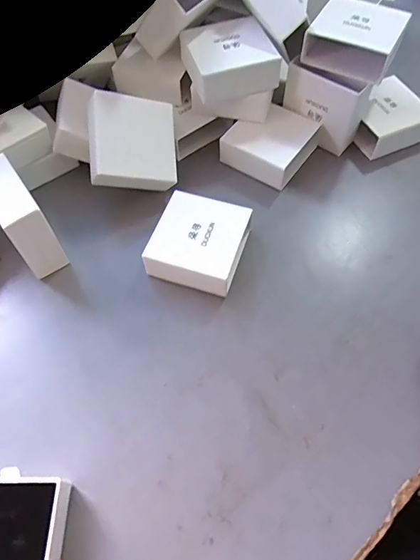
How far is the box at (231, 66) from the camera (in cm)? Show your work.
Opposite edges: (187, 73), (278, 51)
Real span ~ 10.8 cm
Apparent span = sqrt((278 - 187)**2 + (73 - 51)**2) = 94 px
Focal length ~ 420 px
Distance = focal length * real span / apparent span = 420 * 10.8 / 94 = 48.3 cm
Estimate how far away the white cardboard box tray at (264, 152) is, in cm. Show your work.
Opposite edges: (233, 124), (305, 161)
Real span ~ 10.1 cm
Apparent span = sqrt((305 - 233)**2 + (161 - 124)**2) = 81 px
Distance = focal length * real span / apparent span = 420 * 10.1 / 81 = 52.4 cm
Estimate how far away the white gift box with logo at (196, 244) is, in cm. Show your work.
Opposite edges: (153, 230), (241, 256)
Real span ~ 9.8 cm
Apparent span = sqrt((241 - 153)**2 + (256 - 230)**2) = 92 px
Distance = focal length * real span / apparent span = 420 * 9.8 / 92 = 44.7 cm
